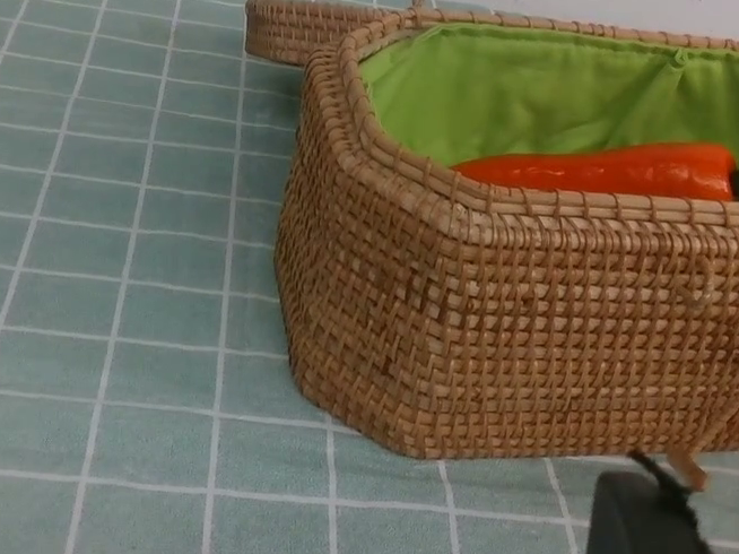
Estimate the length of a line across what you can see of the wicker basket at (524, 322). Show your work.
Real span ≈ 20.6 cm
Opposite edges: (559, 455), (602, 26)
Span in the image = √((602 - 559)² + (455 - 26)²) = 431 px
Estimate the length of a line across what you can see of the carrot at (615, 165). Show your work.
Real span ≈ 11.3 cm
Opposite edges: (483, 158), (731, 172)
Span in the image = √((731 - 483)² + (172 - 158)²) = 248 px
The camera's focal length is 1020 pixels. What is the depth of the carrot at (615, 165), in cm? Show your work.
Depth = focal length × real span / span in the image = 1020 × 11.3 / 248 = 46.5 cm
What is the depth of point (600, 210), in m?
0.368
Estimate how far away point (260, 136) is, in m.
0.615
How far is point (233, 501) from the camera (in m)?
0.394
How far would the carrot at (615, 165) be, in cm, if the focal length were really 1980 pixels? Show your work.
Depth = focal length × real span / span in the image = 1980 × 11.3 / 248 = 90.2 cm
